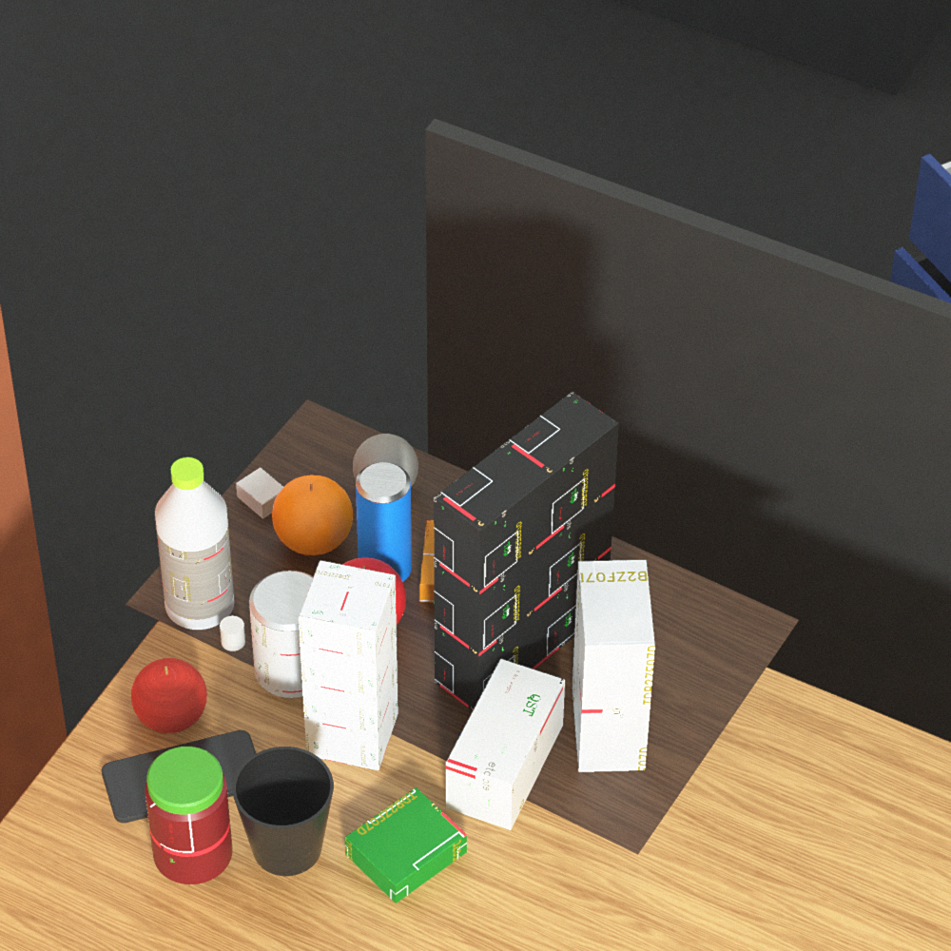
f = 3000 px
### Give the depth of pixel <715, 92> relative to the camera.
From the lens, pixel <715, 92> is about 4.63 meters away.

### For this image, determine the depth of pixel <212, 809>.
From the lens, pixel <212, 809> is about 2.67 meters away.

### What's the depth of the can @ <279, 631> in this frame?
The z-distance from the camera to the can @ <279, 631> is 2.81 meters.

